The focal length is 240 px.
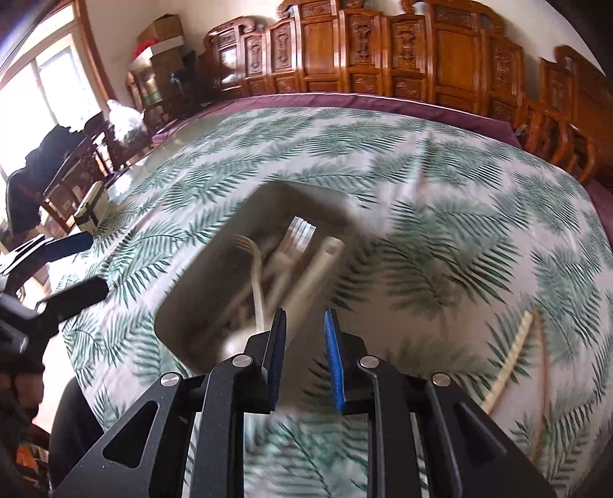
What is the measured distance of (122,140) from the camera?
1.177 meters

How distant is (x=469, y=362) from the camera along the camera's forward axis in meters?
0.157

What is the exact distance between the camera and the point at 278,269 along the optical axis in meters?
0.235

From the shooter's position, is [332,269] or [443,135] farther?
[443,135]

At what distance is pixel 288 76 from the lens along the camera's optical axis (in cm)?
108.1

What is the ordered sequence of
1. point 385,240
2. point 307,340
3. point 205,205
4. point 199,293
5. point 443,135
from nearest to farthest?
point 307,340 < point 199,293 < point 385,240 < point 205,205 < point 443,135

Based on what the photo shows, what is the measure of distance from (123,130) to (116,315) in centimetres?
176.8

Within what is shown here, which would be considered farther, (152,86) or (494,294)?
(152,86)

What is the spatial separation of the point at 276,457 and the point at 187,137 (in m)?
0.822

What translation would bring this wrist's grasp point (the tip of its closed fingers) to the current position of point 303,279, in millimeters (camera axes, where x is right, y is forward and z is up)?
(-3, 105, 16)

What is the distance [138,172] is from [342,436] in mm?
791

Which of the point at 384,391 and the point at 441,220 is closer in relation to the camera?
the point at 384,391

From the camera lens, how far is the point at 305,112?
549 mm

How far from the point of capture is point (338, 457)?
13.5 centimetres

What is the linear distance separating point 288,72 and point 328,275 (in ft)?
4.556

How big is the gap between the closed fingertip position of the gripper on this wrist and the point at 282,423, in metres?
0.104

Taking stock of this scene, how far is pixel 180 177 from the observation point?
441mm

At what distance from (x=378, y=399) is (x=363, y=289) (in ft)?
0.545

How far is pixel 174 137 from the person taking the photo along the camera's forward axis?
0.680 metres

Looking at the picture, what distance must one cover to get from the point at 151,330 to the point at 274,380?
0.236m

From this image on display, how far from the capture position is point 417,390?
0.063 metres

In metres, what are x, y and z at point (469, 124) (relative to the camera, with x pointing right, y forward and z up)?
(0.652, 0.650, 0.532)

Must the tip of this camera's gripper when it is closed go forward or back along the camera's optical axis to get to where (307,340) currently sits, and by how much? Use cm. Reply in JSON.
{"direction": "forward", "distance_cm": 7.1}

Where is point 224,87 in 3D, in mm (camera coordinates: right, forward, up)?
(-590, 1321, 1258)

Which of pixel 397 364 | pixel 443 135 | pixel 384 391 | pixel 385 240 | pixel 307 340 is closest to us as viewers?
pixel 384 391

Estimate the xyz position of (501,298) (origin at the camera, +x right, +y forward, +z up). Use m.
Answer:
(0.206, 0.181, -0.042)

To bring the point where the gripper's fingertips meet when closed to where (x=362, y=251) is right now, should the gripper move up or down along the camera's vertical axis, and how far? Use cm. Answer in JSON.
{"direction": "up", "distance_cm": 4.4}
